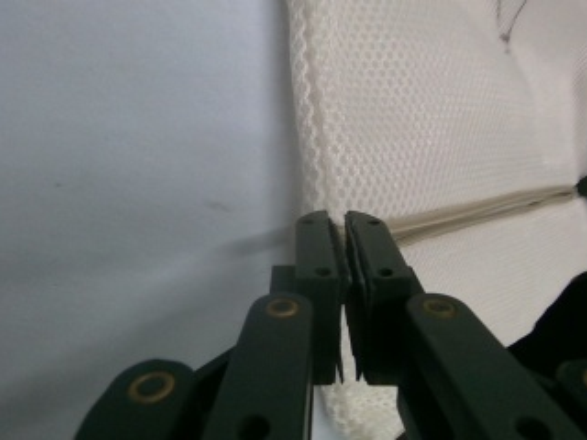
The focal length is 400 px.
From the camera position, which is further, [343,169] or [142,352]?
[343,169]

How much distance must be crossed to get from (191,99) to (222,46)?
0.021 m

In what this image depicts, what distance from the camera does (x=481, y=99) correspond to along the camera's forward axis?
0.783 feet

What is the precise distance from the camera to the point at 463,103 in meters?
0.222

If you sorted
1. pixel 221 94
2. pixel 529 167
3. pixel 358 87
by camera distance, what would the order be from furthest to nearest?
pixel 529 167 > pixel 358 87 > pixel 221 94

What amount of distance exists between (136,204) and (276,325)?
0.060m

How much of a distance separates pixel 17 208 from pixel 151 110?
4.0 centimetres

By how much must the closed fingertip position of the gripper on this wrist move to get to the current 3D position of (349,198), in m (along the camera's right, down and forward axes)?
(0.010, -0.016, 0.039)

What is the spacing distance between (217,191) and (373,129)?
7.9 cm

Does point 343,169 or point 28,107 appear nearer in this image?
point 28,107

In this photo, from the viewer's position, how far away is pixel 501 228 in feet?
0.868

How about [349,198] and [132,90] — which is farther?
[349,198]

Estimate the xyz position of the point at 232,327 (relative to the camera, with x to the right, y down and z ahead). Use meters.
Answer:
(-0.020, 0.034, 0.128)

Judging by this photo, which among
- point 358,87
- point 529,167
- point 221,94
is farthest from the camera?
point 529,167

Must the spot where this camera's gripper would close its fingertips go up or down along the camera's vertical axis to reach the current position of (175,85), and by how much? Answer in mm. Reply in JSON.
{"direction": "up", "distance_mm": 46}

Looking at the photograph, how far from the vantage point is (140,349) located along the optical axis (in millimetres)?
109

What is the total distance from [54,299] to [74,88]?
0.051 m

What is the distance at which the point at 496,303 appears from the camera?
0.255 metres

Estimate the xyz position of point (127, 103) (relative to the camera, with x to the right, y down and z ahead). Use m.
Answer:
(-0.043, -0.030, 0.104)

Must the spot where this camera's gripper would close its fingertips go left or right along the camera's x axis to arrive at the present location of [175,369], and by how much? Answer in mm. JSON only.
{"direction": "left", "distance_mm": 29}

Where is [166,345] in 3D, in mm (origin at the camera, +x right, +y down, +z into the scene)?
(-36, 36, 114)

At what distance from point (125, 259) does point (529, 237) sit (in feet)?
0.953

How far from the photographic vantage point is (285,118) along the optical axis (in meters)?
0.125

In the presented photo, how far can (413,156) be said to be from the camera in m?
0.189

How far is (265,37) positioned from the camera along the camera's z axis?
13.4cm

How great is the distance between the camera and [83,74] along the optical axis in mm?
97

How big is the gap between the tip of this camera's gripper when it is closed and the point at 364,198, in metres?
0.054
